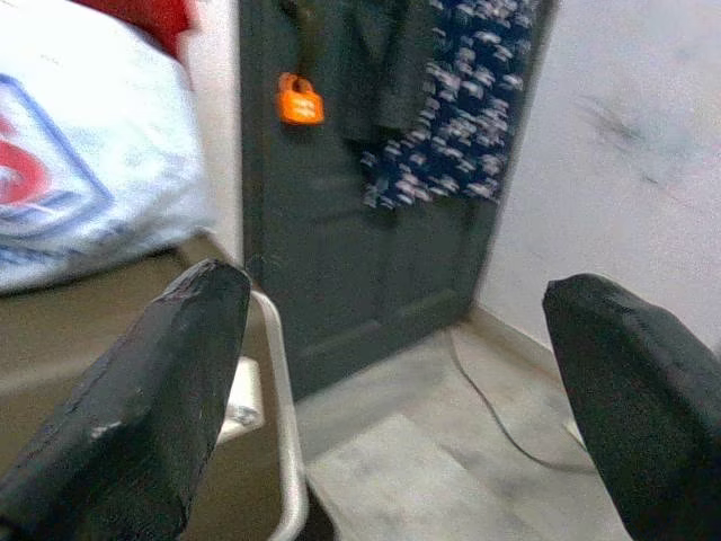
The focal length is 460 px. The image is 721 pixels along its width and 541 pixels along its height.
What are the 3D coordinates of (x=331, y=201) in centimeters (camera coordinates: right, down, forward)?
(-5.7, -12.9, 90.6)

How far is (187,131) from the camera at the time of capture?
389mm

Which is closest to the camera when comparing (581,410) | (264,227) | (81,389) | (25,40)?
(81,389)

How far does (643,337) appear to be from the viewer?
0.071 m

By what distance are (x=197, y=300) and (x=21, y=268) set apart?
31.1 centimetres

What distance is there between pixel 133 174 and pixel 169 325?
31.4 centimetres

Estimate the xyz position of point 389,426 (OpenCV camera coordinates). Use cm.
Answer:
(6.7, 37.0, 105.6)

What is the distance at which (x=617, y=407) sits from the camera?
0.075m

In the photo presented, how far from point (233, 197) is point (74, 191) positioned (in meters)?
0.465

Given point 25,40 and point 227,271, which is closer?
point 227,271

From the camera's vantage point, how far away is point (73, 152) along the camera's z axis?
0.314 m

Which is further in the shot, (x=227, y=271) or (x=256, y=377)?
(x=256, y=377)

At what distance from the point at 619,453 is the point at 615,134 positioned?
1.148 m

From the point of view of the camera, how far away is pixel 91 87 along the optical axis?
32.9 cm

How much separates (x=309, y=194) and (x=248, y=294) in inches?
30.78

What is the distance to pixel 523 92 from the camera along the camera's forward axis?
3.845ft

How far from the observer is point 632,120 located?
100.2 cm

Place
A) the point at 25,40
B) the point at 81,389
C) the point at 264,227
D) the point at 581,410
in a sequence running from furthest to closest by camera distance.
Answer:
1. the point at 264,227
2. the point at 25,40
3. the point at 581,410
4. the point at 81,389

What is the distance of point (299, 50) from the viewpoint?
733 mm

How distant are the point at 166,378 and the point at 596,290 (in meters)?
0.076

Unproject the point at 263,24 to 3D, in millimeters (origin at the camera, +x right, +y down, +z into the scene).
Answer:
(-146, -363, 683)

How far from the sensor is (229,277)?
9.0 centimetres

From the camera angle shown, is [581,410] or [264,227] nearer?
[581,410]
